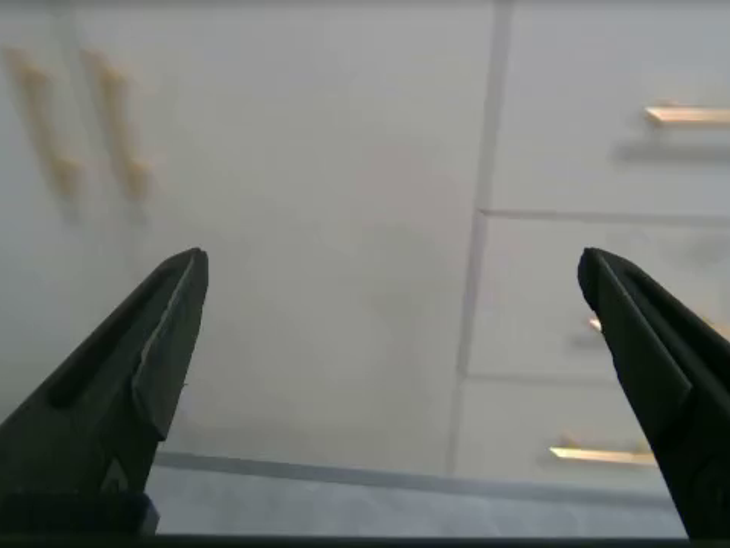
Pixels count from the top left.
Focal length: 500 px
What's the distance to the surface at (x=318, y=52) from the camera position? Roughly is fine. 47 cm.
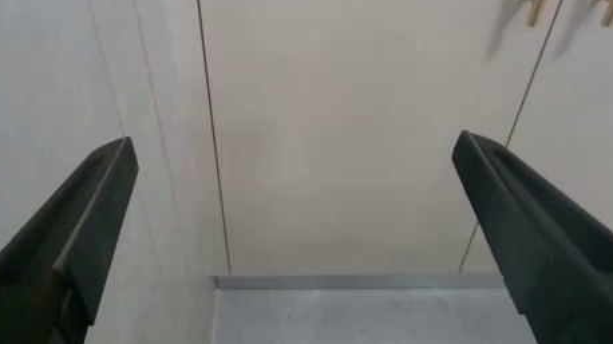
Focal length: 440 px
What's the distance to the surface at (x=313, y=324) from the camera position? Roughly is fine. 82 cm.
